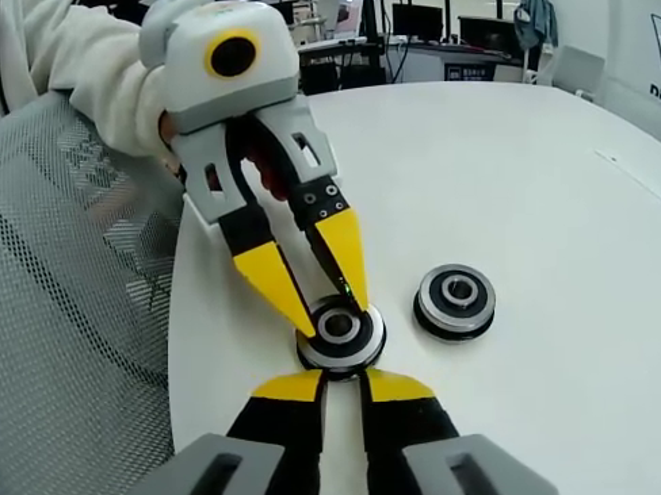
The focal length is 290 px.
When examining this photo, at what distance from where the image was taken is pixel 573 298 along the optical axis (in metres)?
0.13

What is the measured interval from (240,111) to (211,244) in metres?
0.12

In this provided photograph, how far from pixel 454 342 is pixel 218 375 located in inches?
4.88

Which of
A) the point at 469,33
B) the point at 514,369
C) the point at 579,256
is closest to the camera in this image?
the point at 514,369

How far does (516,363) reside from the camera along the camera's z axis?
4.58 inches

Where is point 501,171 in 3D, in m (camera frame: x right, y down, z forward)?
(0.180, -0.079, 0.256)

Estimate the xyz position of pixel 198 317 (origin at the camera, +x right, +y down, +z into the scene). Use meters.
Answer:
(-0.083, 0.044, 0.164)

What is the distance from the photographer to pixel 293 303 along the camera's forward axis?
0.13 m

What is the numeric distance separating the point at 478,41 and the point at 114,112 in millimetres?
2927

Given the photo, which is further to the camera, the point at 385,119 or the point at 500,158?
the point at 385,119

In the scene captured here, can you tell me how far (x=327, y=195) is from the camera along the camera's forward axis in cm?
14.3

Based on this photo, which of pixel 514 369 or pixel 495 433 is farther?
pixel 514 369

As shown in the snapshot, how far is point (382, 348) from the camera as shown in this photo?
0.435ft

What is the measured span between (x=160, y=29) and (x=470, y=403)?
10.07 inches

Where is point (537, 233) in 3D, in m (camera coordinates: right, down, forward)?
(0.162, -0.010, 0.183)

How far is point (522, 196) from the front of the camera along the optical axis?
0.719 feet

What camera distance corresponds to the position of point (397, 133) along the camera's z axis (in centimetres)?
34.7

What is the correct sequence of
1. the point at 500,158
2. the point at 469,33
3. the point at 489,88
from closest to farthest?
the point at 500,158, the point at 489,88, the point at 469,33

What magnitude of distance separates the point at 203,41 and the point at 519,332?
0.711ft

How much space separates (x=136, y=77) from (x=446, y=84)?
0.66 metres

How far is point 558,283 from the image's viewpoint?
146 mm

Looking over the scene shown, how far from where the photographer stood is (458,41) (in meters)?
2.06

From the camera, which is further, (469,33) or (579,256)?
(469,33)
